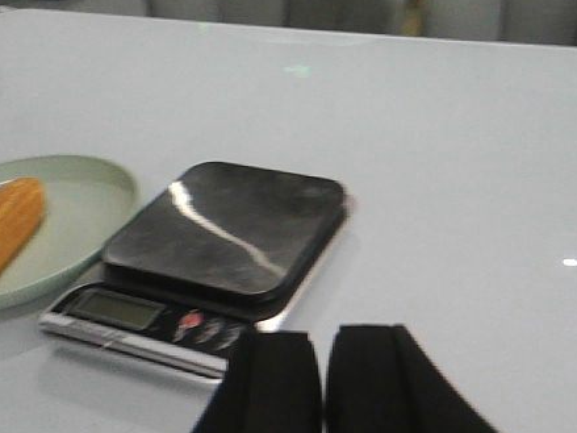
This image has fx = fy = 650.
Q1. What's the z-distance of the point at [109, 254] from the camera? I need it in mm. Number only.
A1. 436

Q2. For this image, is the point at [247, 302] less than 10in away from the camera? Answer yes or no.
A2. No

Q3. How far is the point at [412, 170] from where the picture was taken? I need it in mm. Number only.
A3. 575

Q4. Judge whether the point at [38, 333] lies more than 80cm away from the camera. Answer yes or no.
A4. No

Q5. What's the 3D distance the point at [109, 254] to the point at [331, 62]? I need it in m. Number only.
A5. 0.475

